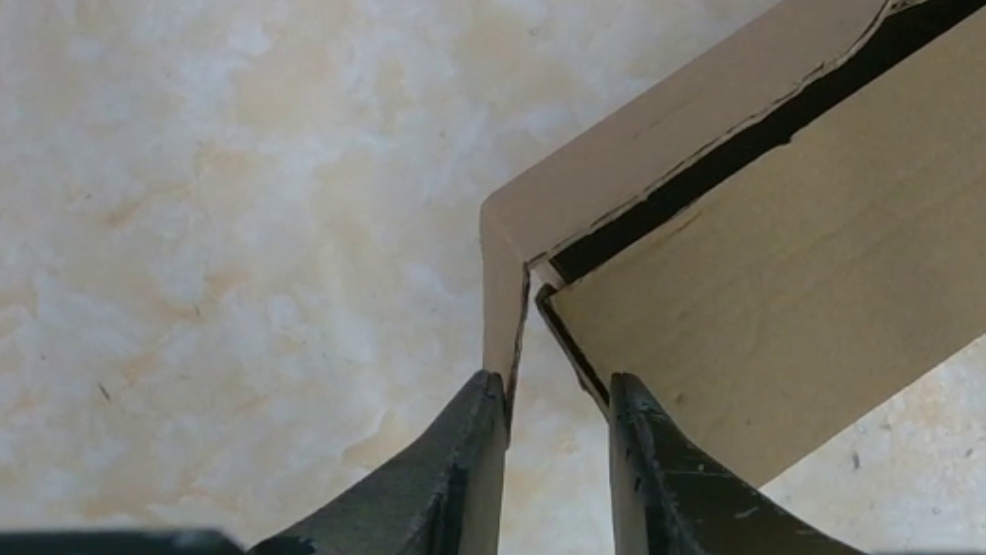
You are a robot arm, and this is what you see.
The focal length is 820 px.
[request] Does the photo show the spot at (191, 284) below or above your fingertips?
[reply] Above.
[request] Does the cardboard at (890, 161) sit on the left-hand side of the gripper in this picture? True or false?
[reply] False.
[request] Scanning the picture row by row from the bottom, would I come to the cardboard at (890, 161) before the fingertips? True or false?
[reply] False.
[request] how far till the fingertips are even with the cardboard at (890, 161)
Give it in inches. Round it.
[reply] 2 in.
